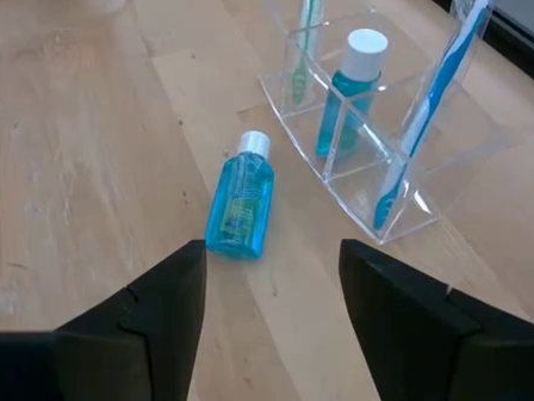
- Which way should I push the blue toothbrush at pixel <433, 91> to get it closer to the green toothbrush at pixel <306, 25>: right or left, from the camera's view?
- Left.
- On the horizontal interval spanning the centers of the blue toothbrush at pixel <433, 91> and the blue white-capped tube at pixel <351, 85>, which end, left or right, is the blue toothbrush at pixel <433, 91> at?
- Right.
- Once the picture is rotated 180 degrees, which would have the larger top-origin y pixel value, the blue toothbrush at pixel <433, 91> or the green toothbrush at pixel <306, 25>?
- The green toothbrush.
- Which direction in the camera image, right or left, would you advise sending the gripper so it ends up nearer the blue white-capped tube at pixel <351, 85>?
- Right.
- If a level laser beam moves upward across the image from its bottom, which of the blue toothbrush at pixel <433, 91> or the green toothbrush at pixel <306, 25> does it cross first?
- The blue toothbrush.
